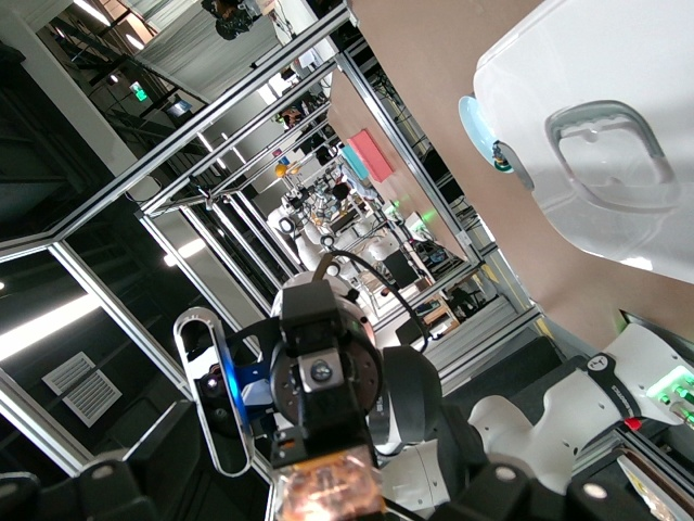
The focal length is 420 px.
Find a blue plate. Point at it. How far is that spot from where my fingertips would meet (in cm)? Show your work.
Where the fingertips would meet: pixel (322, 415), depth ≈ 16.4 cm
Blue plate: pixel (478, 130), depth ≈ 89.7 cm
Forward = object depth − fingertip depth = 89.7 − 16.4 = 73.3 cm
Right of the fingertips ≈ 28.7 cm
Down from the fingertips ≈ -34.2 cm
Straight-line distance = √(forward² + right² + down²) = √(73.3² + 28.7² + (-34.2)²) = 85.8 cm
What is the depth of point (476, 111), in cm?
85.1
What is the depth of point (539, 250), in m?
1.075
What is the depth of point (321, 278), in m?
0.313
